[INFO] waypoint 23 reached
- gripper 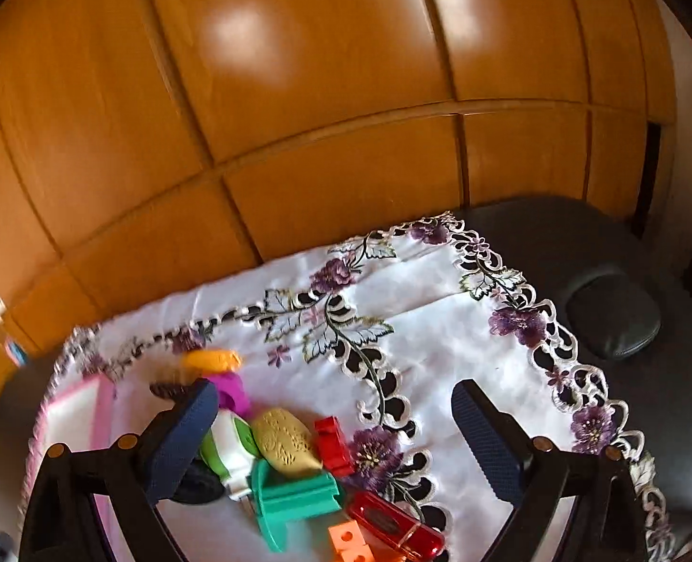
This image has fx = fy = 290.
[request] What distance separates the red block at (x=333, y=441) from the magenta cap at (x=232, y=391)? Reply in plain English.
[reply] The red block at (x=333, y=441) and the magenta cap at (x=232, y=391) are 10.4 cm apart.
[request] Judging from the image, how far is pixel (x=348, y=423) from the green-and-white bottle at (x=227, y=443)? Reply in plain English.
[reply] Measured point to point, pixel (x=348, y=423) and the green-and-white bottle at (x=227, y=443) are 10.1 cm apart.
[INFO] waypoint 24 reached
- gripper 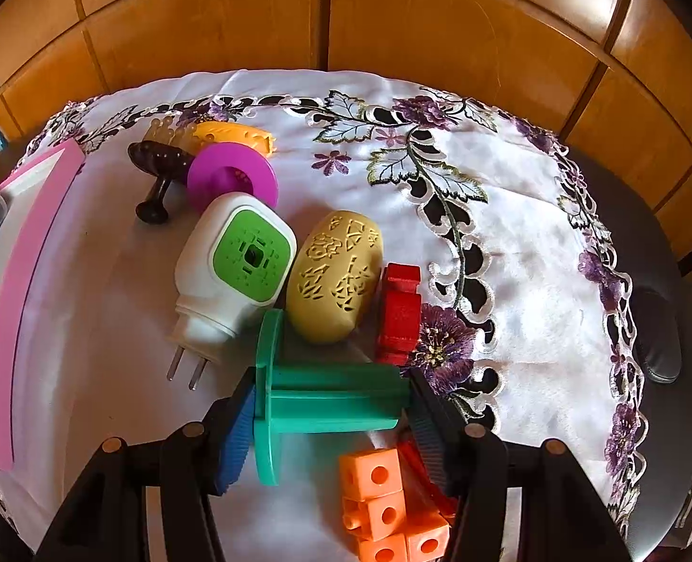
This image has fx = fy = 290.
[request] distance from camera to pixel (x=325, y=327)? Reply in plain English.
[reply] In camera coordinates, pixel (x=325, y=327) has a depth of 12.9 cm.
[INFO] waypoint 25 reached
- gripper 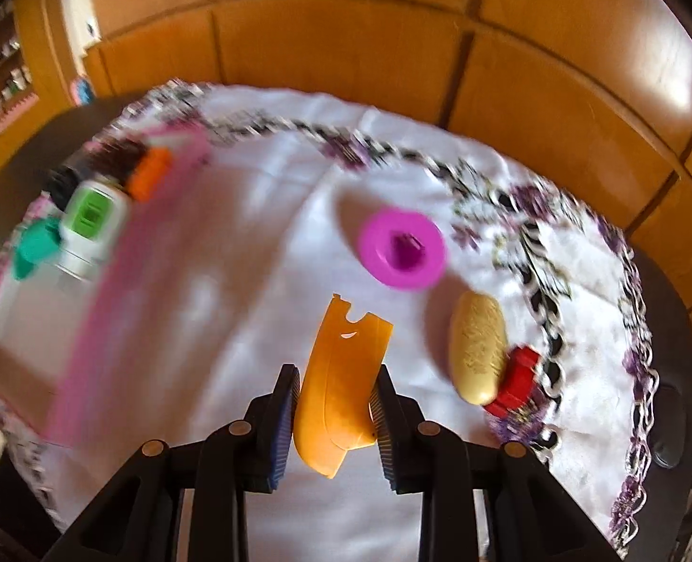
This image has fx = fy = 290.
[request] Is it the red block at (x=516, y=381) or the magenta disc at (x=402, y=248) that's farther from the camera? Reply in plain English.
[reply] Of the red block at (x=516, y=381) and the magenta disc at (x=402, y=248), the more distant from the viewpoint is the magenta disc.
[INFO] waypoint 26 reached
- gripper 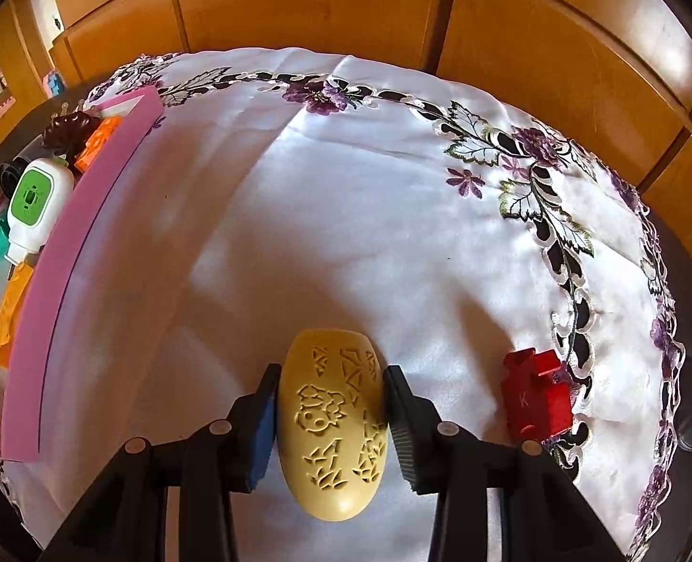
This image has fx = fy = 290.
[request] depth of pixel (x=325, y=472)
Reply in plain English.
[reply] In this image, the depth of pixel (x=325, y=472) is roughly 8.4 cm.
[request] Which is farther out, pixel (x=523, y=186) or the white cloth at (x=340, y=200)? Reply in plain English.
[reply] Given pixel (x=523, y=186) and the white cloth at (x=340, y=200), the farther one from the lens is pixel (x=523, y=186).
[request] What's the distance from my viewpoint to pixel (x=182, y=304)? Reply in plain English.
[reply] The camera sees pixel (x=182, y=304) at a depth of 12.7 cm.
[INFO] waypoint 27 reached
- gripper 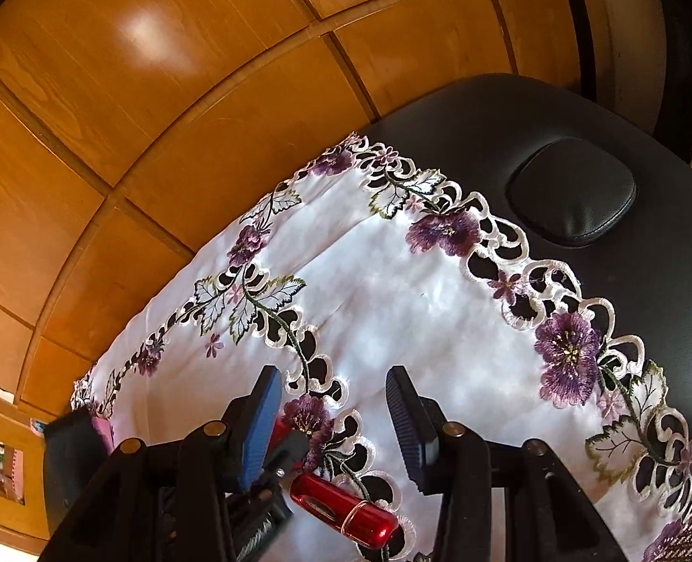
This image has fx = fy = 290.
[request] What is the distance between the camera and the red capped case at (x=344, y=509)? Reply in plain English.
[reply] The red capped case at (x=344, y=509) has a depth from the camera of 12.9 cm.
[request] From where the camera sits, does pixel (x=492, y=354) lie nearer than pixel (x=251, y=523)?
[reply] No.
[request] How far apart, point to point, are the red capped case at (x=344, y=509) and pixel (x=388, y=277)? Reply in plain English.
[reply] The estimated distance from pixel (x=388, y=277) to the red capped case at (x=344, y=509) is 17.1 cm.
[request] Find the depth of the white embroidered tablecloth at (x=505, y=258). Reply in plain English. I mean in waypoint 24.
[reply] The distance between the lens and the white embroidered tablecloth at (x=505, y=258) is 18.1 cm.
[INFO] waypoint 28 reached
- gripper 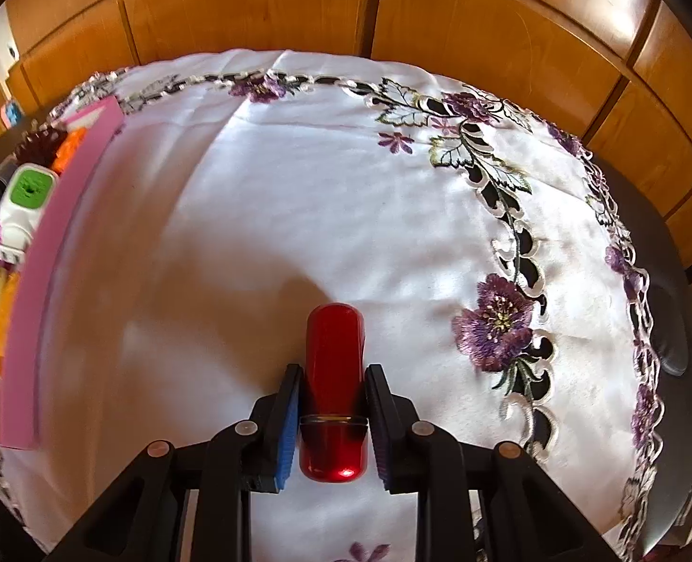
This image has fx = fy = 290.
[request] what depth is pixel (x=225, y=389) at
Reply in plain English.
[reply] From the lens, pixel (x=225, y=389) is about 11.8 cm away.
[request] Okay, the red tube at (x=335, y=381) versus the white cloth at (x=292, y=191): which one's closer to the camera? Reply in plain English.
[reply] When the red tube at (x=335, y=381) and the white cloth at (x=292, y=191) are compared by distance to the camera, the closer is the red tube.
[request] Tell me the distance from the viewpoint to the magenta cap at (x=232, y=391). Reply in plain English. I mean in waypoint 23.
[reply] The magenta cap at (x=232, y=391) lies at roughly 23.3 cm from the camera.
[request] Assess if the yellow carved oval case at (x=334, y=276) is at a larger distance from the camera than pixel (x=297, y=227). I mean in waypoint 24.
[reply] No.
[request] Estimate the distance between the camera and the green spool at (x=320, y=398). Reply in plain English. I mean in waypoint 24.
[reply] The distance between the lens and the green spool at (x=320, y=398) is 9.8 cm.
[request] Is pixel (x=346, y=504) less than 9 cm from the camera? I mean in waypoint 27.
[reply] No.
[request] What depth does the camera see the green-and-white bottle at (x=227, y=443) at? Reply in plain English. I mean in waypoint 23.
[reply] The distance from the camera to the green-and-white bottle at (x=227, y=443) is 18.1 cm.
